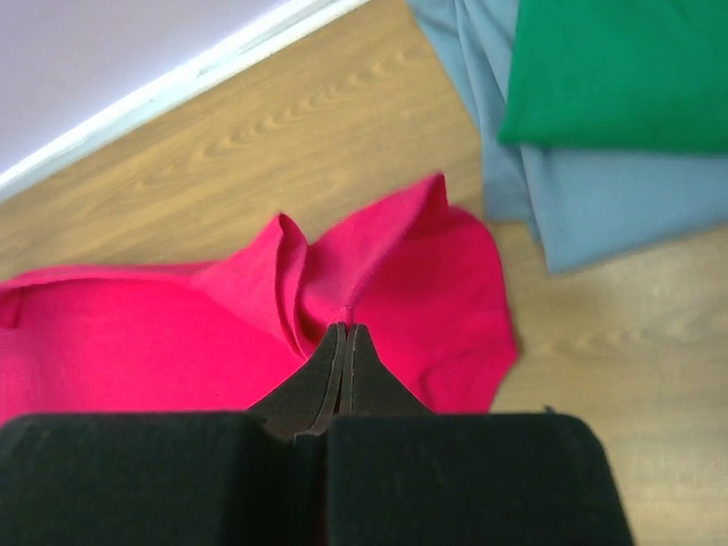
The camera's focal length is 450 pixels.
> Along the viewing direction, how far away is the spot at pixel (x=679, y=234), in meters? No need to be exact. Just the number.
0.24
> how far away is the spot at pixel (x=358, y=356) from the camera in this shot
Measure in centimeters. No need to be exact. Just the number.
11
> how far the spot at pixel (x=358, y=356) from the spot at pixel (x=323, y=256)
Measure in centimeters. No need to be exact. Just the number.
15
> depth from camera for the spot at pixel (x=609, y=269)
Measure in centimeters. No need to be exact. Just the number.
27
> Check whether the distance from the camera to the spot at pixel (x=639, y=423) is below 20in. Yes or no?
yes
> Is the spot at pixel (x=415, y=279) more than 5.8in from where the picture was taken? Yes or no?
yes
